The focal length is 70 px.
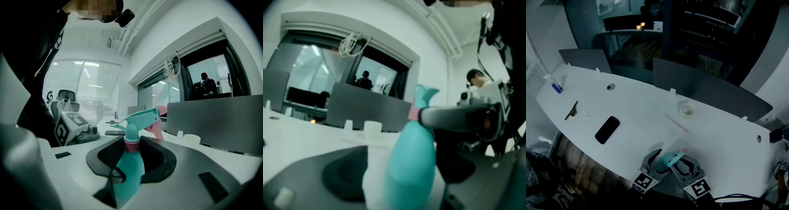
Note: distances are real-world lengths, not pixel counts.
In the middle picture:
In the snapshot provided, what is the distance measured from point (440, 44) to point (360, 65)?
79.45 inches

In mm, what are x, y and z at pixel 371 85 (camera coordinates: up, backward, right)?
(293, -1127, -355)

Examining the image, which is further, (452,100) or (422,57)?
(452,100)

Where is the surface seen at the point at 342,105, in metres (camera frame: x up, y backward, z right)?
(0.002, -0.376, -0.288)

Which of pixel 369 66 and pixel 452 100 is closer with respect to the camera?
pixel 369 66

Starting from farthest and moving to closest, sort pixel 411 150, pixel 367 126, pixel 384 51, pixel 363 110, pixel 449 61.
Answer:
pixel 449 61 → pixel 384 51 → pixel 363 110 → pixel 367 126 → pixel 411 150

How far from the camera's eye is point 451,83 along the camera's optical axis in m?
1.47

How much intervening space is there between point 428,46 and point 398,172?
5.507 feet

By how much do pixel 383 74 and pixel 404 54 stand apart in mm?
461

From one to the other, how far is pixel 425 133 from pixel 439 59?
72.63 inches

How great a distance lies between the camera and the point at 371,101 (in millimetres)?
450

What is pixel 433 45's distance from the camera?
48.03 inches

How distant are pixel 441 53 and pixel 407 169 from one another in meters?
2.23

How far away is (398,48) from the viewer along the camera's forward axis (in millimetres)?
880

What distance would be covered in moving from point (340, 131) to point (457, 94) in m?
2.17

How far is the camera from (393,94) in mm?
1192

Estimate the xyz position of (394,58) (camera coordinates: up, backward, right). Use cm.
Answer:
(65.8, -98.0, -1.5)

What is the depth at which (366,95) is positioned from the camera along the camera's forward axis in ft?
1.44

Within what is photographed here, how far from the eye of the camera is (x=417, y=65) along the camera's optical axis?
0.96 meters

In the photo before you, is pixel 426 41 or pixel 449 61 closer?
pixel 426 41

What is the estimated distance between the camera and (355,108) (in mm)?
409

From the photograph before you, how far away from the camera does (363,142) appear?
27.7 centimetres

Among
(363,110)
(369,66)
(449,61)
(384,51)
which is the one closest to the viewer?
(363,110)
